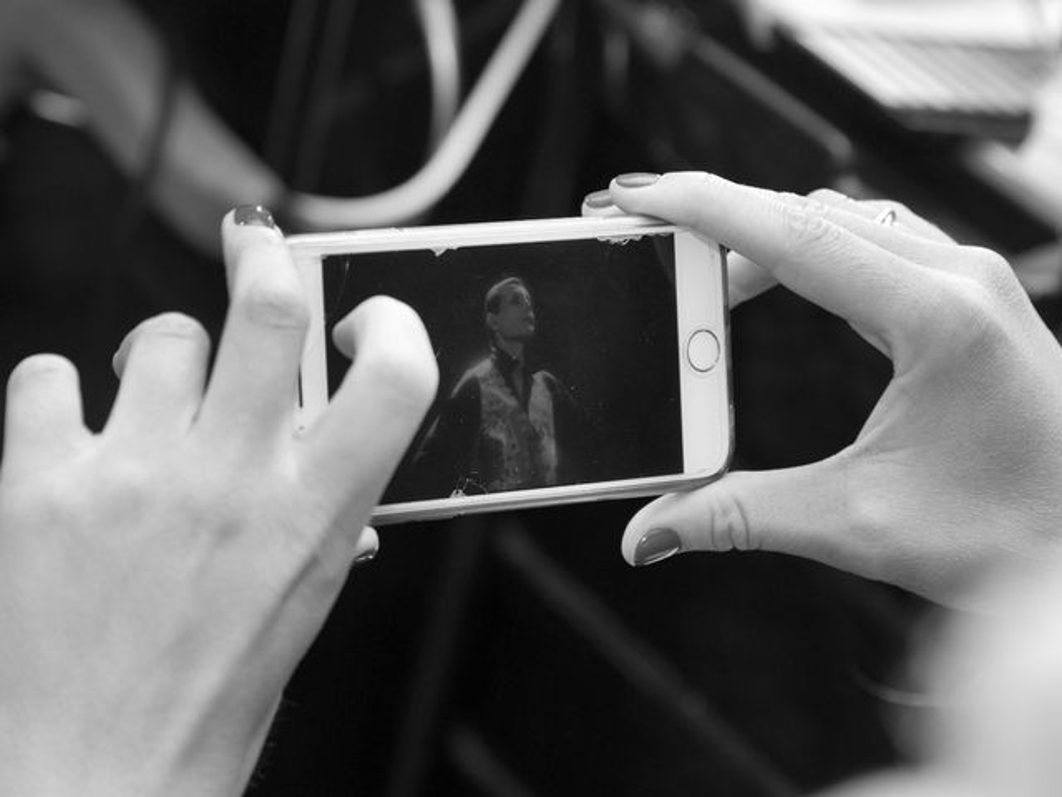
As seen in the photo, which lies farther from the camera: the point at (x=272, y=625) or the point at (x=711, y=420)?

the point at (x=711, y=420)

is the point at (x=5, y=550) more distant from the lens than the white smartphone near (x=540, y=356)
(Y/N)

N

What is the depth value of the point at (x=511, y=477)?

49.9 centimetres

